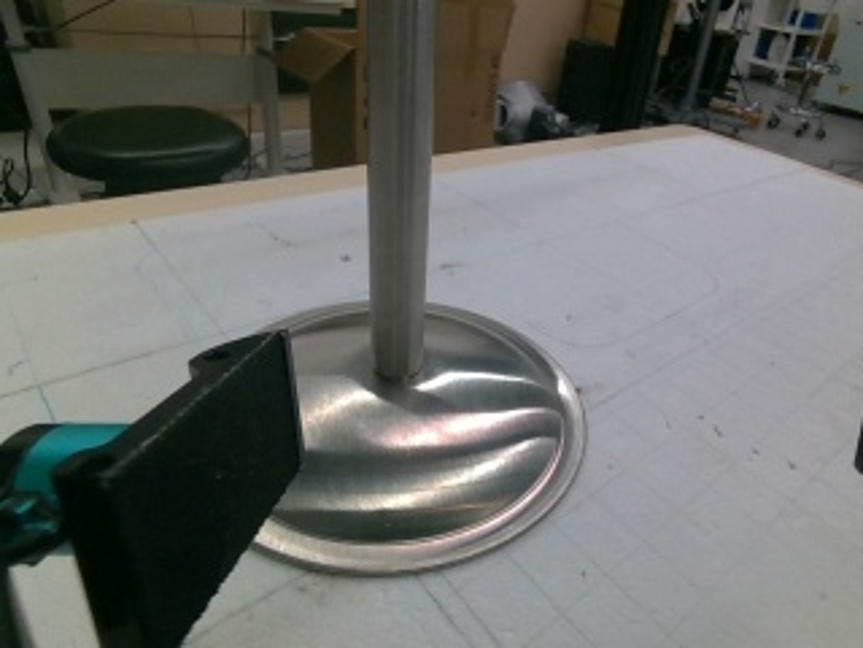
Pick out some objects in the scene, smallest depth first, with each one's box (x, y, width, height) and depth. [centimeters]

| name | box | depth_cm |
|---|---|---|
| metal paper towel holder | [256, 0, 329, 572] | 21.2 |
| black round stool | [46, 105, 205, 92] | 94.0 |
| brown cardboard box | [278, 0, 237, 167] | 159.1 |

